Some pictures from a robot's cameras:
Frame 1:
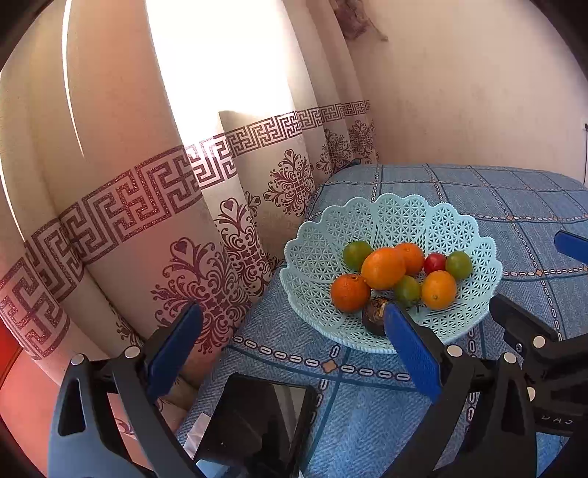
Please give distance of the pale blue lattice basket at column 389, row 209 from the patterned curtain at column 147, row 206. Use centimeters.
27.2 cm
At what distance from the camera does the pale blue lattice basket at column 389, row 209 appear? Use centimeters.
27.6 cm
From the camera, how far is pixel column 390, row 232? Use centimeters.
27.4 cm
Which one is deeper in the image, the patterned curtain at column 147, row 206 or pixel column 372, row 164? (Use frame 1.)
pixel column 372, row 164
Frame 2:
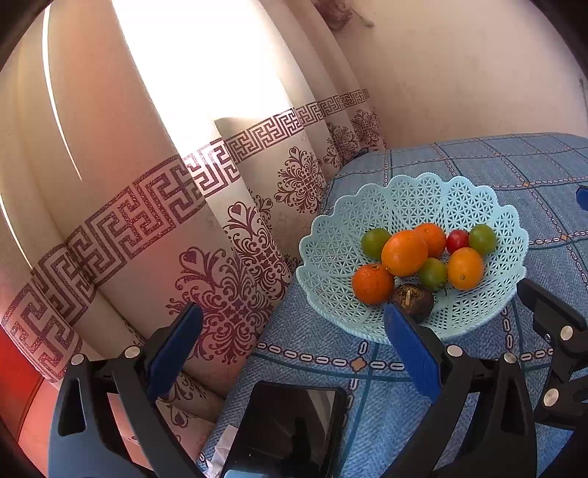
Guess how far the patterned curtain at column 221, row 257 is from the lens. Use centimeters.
18.9 cm
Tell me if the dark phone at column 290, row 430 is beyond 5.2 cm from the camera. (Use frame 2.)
yes
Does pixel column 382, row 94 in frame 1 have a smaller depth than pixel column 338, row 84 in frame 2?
no
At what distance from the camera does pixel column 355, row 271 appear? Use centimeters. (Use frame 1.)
25.3 cm
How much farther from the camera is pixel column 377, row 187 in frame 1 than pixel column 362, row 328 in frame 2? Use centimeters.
26.9 cm
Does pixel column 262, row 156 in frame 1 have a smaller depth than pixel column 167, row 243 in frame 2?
no
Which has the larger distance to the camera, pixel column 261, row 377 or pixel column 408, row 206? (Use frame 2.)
pixel column 408, row 206
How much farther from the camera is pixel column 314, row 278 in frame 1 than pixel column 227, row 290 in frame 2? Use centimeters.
4.2 cm
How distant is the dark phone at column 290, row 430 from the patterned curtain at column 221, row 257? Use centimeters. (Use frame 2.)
15.2 cm
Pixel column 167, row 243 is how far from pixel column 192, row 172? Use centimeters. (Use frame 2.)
8.6 cm
